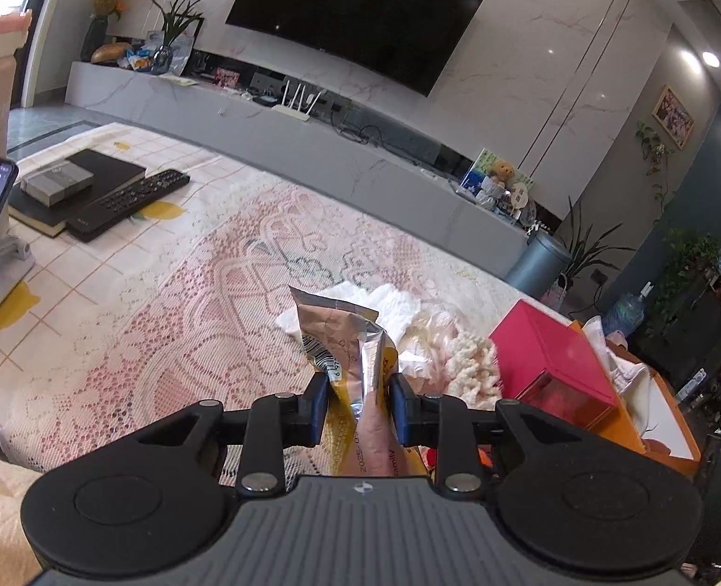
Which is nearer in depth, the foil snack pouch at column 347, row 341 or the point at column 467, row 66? The foil snack pouch at column 347, row 341
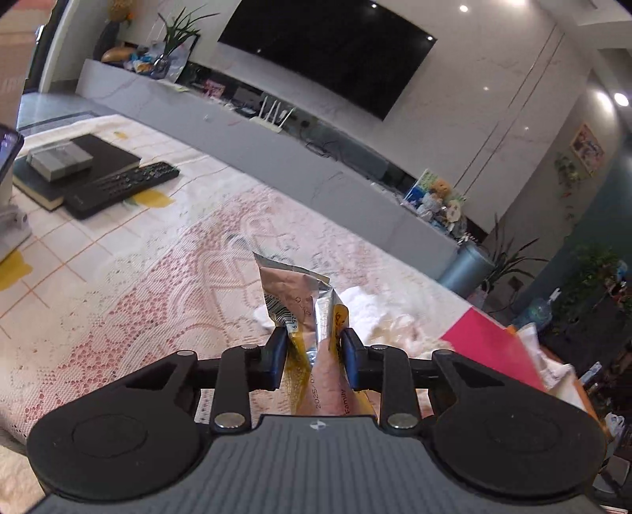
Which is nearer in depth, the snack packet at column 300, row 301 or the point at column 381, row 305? The snack packet at column 300, row 301
